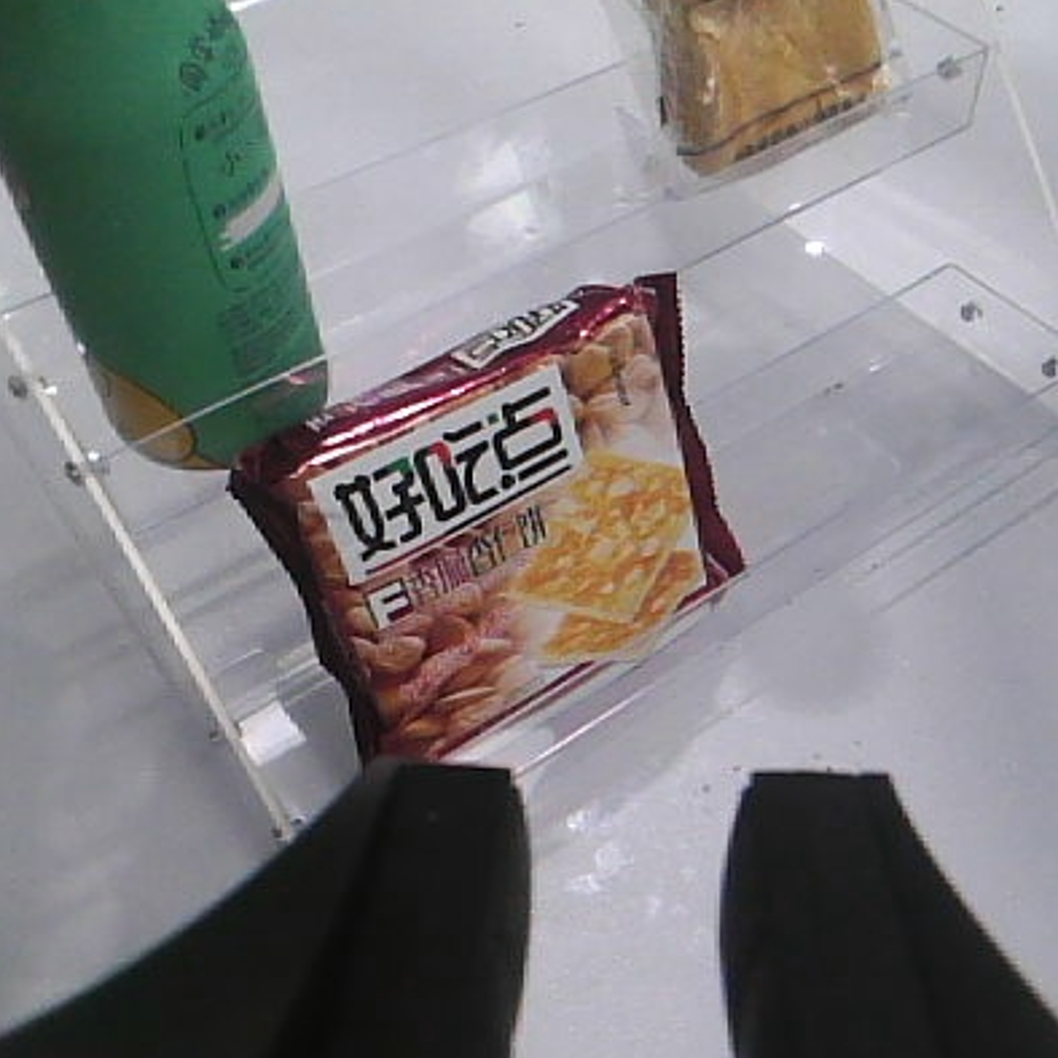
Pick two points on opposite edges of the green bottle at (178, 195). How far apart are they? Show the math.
Real size ≈ 6.2 cm
Endpoints: (31, 233), (276, 171)
Size in pixels = sqrt((276 - 31)^2 + (233 - 171)^2) = 253 px
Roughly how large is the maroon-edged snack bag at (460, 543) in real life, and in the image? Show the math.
Real size ≈ 13.6 cm
Endpoints: (310, 619), (694, 427)
Size in pixels = sqrt((694 - 310)^2 + (619 - 427)^2) = 429 px
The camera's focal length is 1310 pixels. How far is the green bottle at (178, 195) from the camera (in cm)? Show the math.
Depth = focal length * real size / size in pixels = 1310 * 6.2 / 253 = 32.1 cm
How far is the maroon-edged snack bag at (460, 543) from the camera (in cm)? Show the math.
Depth = focal length * real size / size in pixels = 1310 * 13.6 / 429 = 41.5 cm
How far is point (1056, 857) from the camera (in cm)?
40.9
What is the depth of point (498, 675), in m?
0.410
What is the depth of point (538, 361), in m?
0.376
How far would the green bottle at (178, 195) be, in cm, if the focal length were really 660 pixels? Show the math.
Depth = focal length * real size / size in pixels = 660 * 6.2 / 253 = 16.2 cm
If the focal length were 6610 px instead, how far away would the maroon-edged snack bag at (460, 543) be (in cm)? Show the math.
Depth = focal length * real size / size in pixels = 6610 * 13.6 / 429 = 209.5 cm
